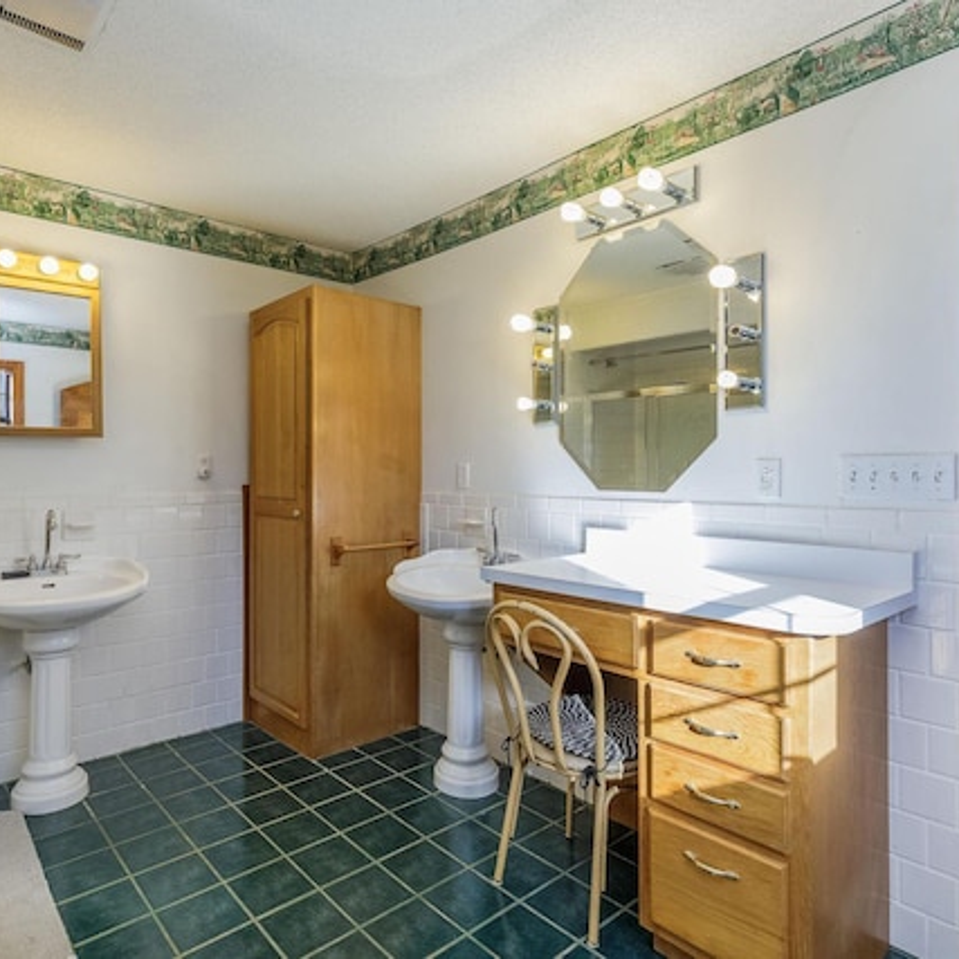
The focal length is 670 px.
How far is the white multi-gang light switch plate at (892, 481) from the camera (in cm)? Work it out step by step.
Edges: (841, 478), (957, 478)
True size: about 29.5 cm
Apparent size = 957 - 841 = 116 px
Depth = focal length * true size / apparent size = 670 * 29.5 / 116 = 170.4 cm
